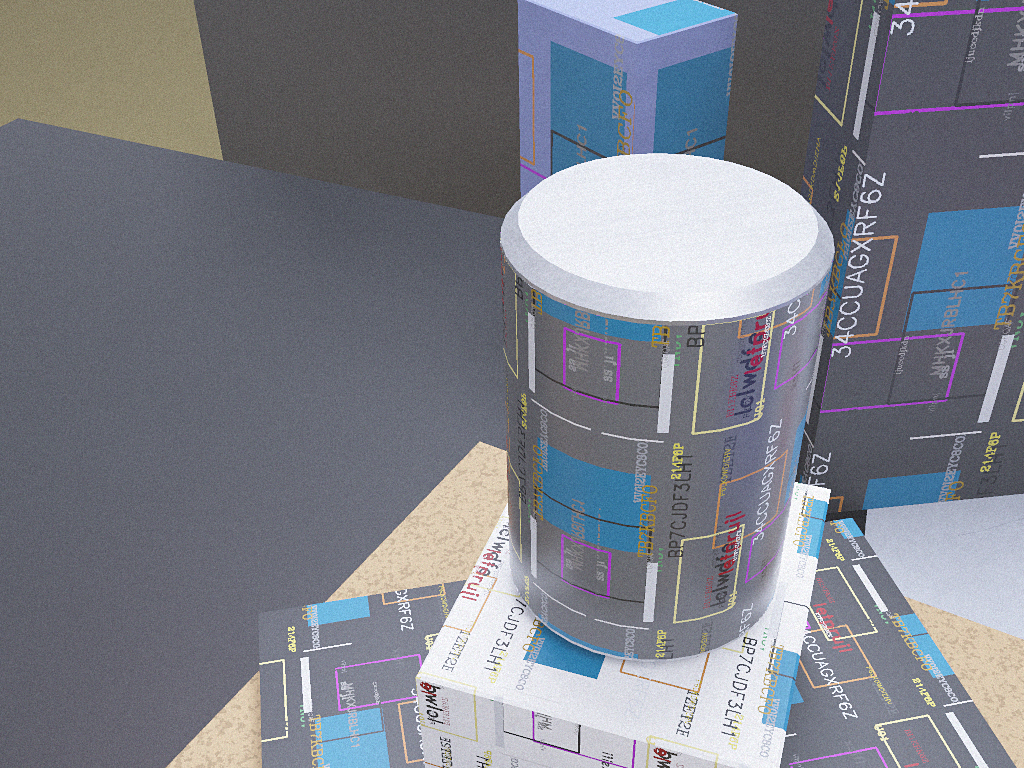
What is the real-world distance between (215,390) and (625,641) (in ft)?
1.35

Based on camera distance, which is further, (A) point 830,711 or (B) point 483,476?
(B) point 483,476

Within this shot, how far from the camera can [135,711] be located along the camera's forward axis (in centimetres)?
45.4

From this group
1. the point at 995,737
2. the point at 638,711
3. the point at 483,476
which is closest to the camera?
the point at 638,711

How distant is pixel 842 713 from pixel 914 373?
19.0 cm

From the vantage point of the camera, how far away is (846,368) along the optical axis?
1.596 ft

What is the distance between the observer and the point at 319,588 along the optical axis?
507mm

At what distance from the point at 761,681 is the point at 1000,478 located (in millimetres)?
314

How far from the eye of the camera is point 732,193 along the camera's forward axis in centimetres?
25.5

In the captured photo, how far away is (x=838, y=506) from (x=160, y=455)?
348 millimetres

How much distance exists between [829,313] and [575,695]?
25.9 cm

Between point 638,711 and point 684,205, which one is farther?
point 638,711

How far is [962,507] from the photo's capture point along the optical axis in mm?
541

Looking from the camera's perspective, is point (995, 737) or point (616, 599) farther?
point (995, 737)

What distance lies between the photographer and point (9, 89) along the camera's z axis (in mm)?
3523

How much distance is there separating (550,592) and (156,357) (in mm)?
445

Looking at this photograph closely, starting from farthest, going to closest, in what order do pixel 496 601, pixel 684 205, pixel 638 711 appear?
pixel 496 601 → pixel 638 711 → pixel 684 205

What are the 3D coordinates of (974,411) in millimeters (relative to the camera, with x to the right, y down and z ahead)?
(213, 13, 511)

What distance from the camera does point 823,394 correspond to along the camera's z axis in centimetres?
49.4

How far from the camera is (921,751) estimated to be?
0.34 m

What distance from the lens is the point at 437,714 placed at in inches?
11.37

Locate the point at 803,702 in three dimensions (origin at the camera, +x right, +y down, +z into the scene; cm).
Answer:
(9.4, 10.3, 36.0)

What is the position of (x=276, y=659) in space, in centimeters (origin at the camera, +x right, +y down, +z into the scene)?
(-8.0, 9.4, 37.8)
